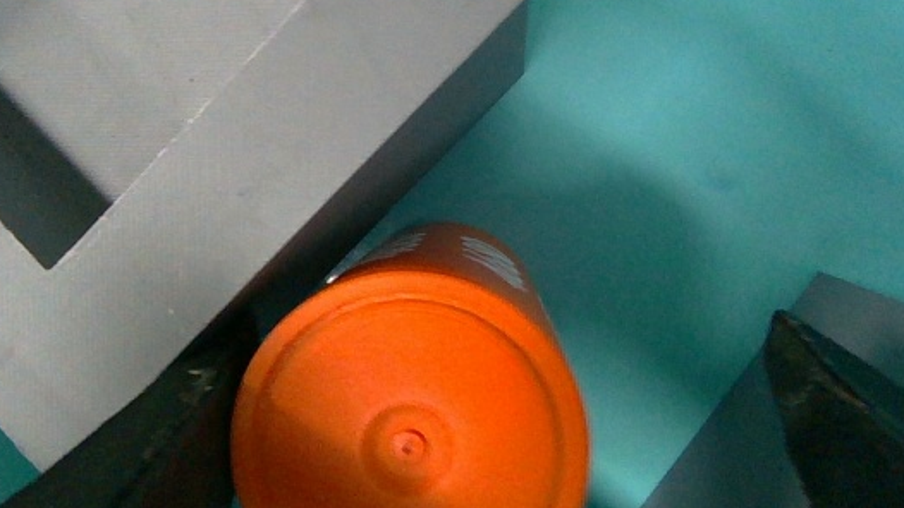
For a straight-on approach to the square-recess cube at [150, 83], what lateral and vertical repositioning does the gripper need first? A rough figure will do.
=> 5 cm to the left / 3 cm up.
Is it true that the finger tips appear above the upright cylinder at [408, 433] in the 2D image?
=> Yes.
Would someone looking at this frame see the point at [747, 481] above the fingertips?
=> No.
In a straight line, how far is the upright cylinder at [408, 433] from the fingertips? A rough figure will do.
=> 2 cm.
